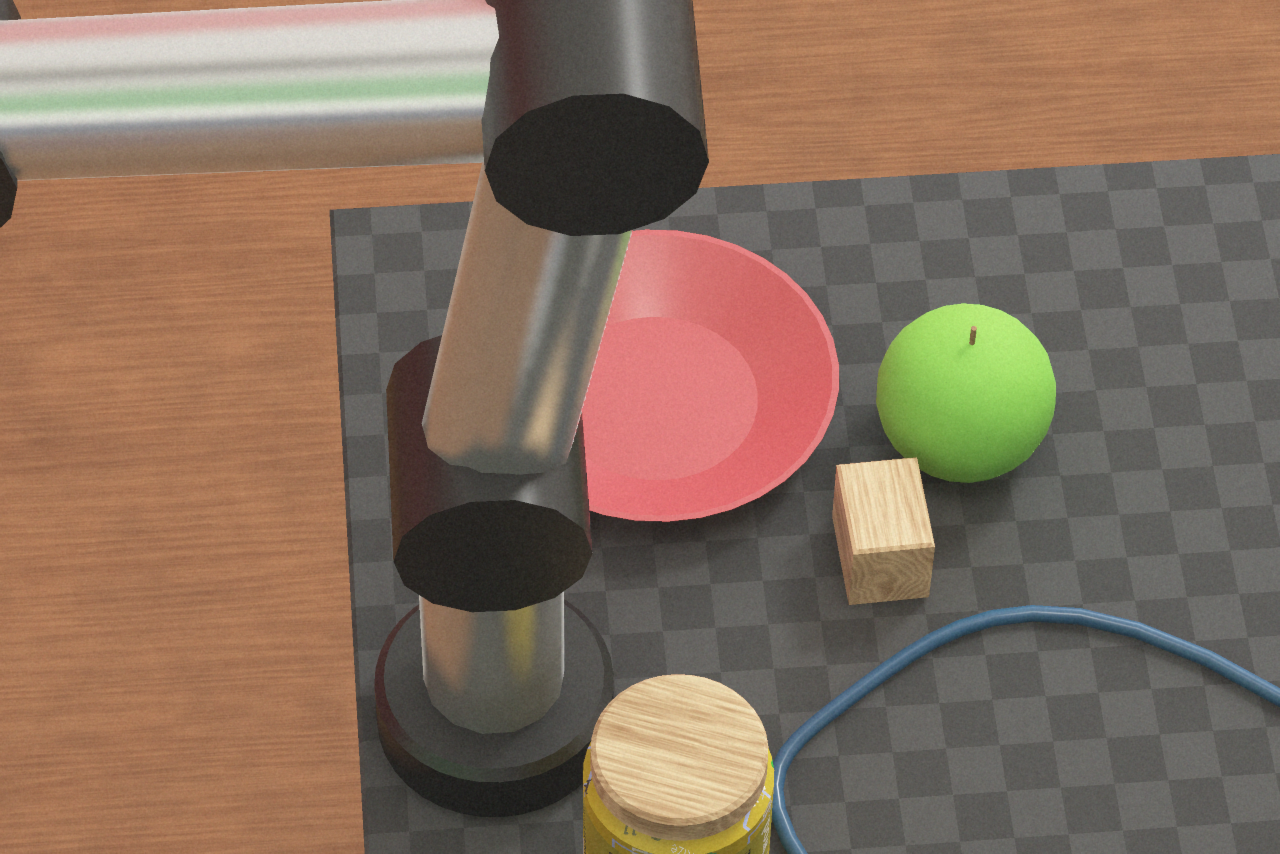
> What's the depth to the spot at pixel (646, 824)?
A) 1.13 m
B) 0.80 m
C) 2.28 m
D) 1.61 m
D)
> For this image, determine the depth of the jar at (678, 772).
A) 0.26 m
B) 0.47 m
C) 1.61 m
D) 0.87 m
C)
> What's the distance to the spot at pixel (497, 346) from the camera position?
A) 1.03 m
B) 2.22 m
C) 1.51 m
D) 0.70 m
C)
